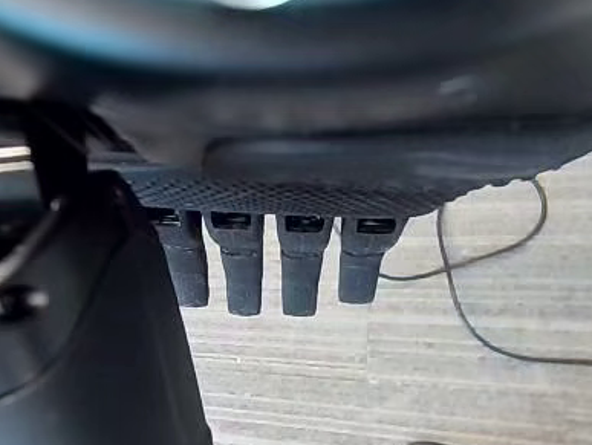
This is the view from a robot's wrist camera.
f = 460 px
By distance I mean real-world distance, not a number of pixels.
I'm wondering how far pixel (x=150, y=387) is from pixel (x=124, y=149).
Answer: About 36mm
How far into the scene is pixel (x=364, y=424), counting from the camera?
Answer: About 606mm
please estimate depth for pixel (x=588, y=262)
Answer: About 591mm
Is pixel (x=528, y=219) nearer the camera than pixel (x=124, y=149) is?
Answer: No
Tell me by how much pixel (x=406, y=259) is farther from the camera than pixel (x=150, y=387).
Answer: About 580mm
